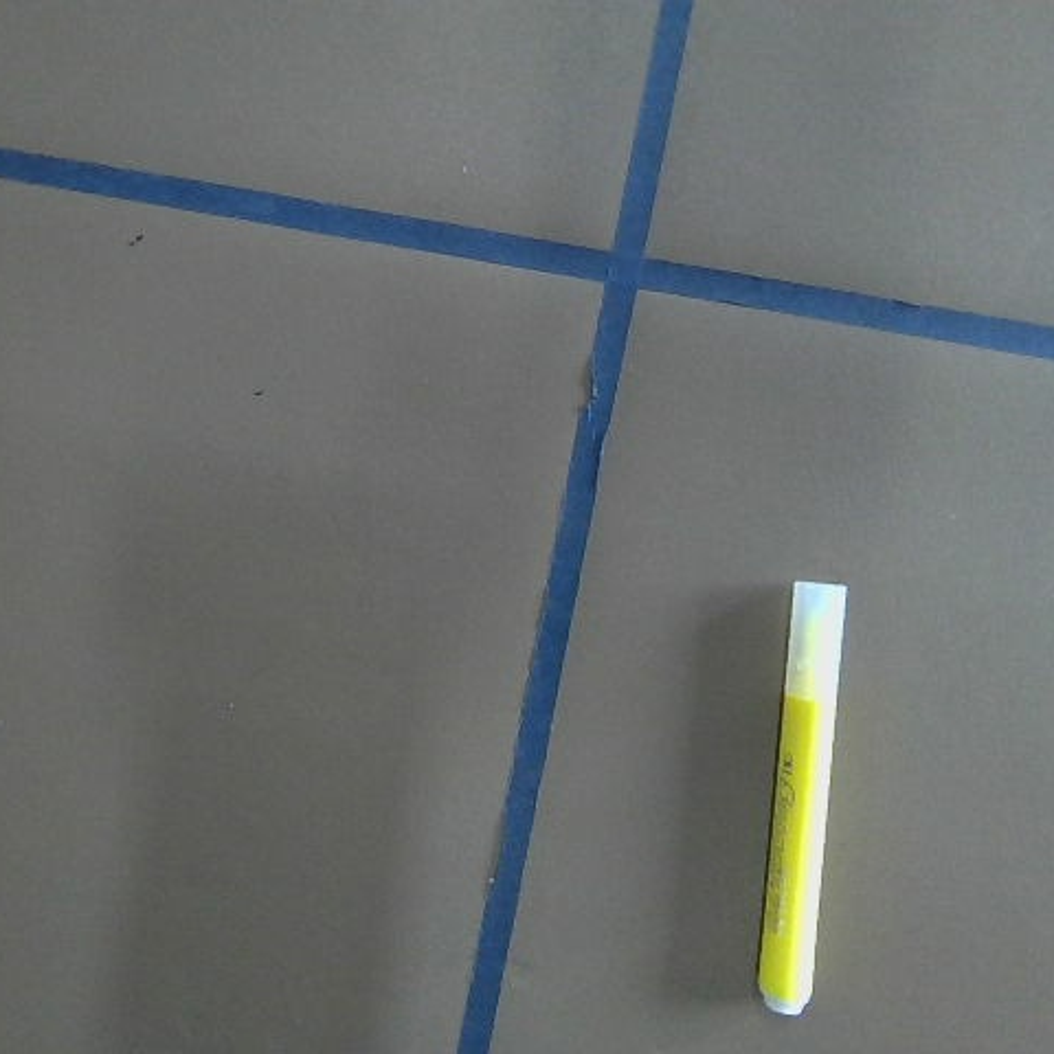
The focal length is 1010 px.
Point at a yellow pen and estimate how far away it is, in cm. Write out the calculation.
Location: (798, 802)
Opposite edges: (782, 1012), (818, 583)
Size in pixels = √((818 − 782)² + (1012 − 583)²) = 431 px
True size ≈ 13.6 cm
Distance = focal length × true size ÷ size in pixels = 1010 × 13.6 ÷ 431 = 31.9 cm
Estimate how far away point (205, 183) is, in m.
0.335
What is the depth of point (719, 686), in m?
0.326
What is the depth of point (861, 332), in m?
0.323
